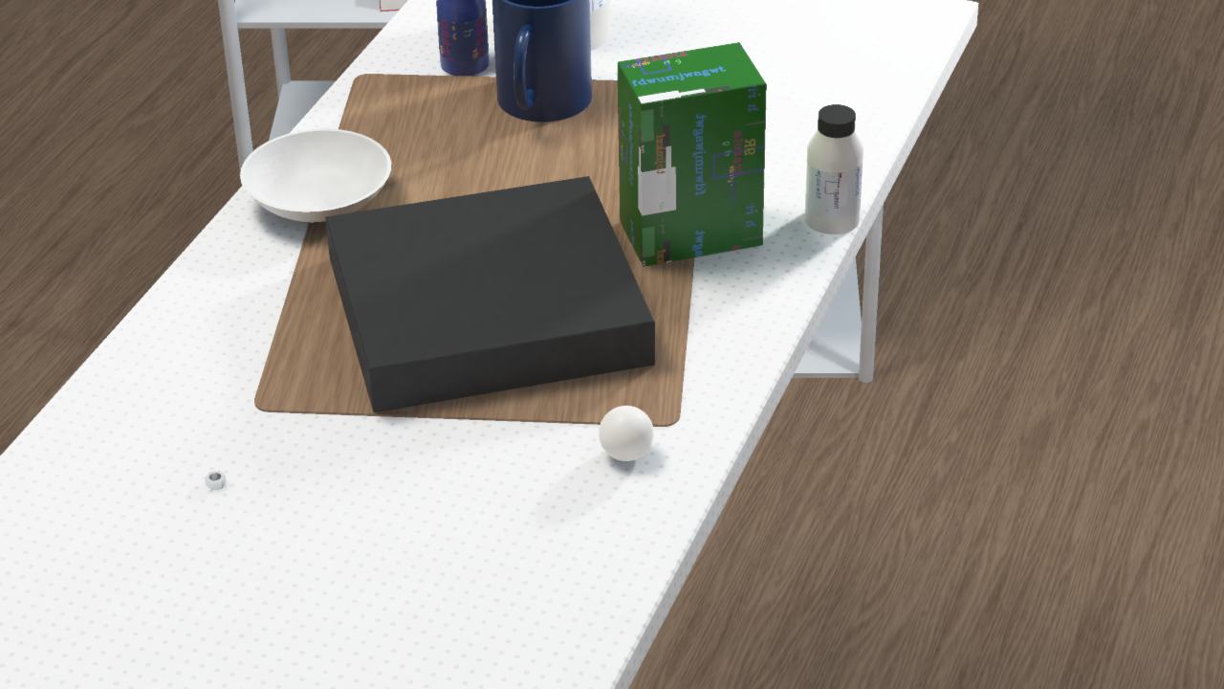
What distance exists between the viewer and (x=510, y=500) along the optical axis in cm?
175.6

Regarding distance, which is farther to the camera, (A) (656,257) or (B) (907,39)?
(B) (907,39)

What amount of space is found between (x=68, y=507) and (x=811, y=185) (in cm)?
64.4

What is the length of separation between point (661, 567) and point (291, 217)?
1.632ft

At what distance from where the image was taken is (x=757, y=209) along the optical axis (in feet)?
6.47

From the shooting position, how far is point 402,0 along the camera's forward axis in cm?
306.7

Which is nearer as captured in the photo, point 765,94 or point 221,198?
point 765,94

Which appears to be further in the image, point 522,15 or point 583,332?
point 522,15

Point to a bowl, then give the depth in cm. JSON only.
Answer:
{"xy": [316, 173], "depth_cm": 208.4}

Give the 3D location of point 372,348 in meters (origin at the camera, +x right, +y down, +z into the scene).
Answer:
(-0.177, 0.003, 1.828)

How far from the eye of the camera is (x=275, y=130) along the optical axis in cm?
336.8

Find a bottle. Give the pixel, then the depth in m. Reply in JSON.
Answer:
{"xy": [834, 172], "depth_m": 1.975}

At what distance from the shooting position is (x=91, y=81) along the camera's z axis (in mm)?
4021

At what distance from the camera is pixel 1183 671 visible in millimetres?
2916

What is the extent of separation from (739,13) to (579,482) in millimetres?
680

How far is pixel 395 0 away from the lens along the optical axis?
3066mm

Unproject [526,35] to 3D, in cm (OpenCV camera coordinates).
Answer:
(-7.2, -25.9, 208.0)

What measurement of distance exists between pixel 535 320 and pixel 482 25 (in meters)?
0.44

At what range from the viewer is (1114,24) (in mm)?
4111
